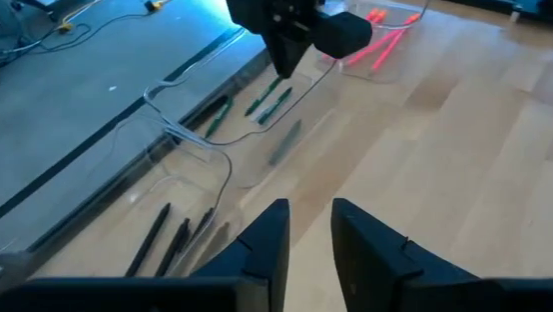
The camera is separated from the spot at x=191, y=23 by 240.5 cm.
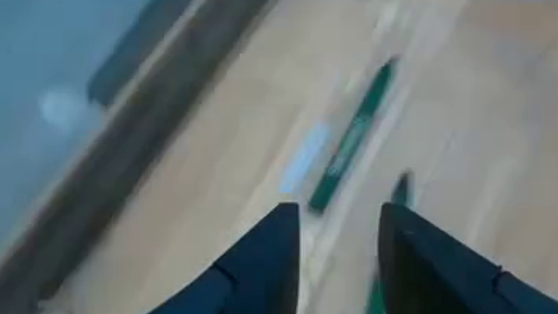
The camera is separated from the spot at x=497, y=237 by 22.5 cm.
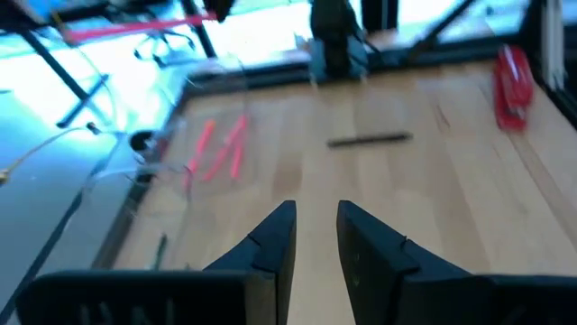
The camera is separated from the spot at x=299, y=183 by 48.0 cm.
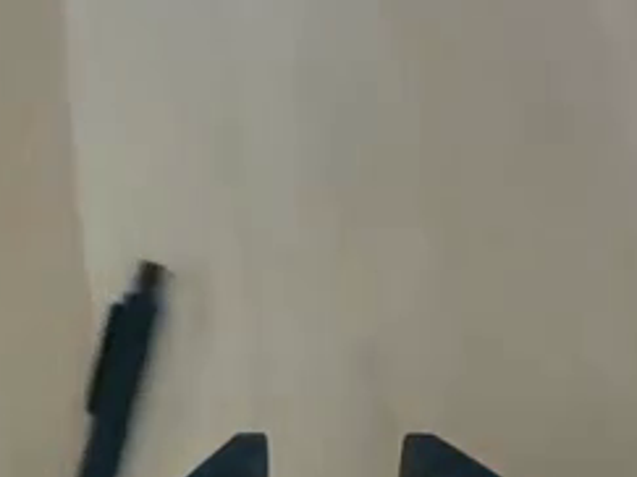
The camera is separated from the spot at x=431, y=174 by 22.1 cm.
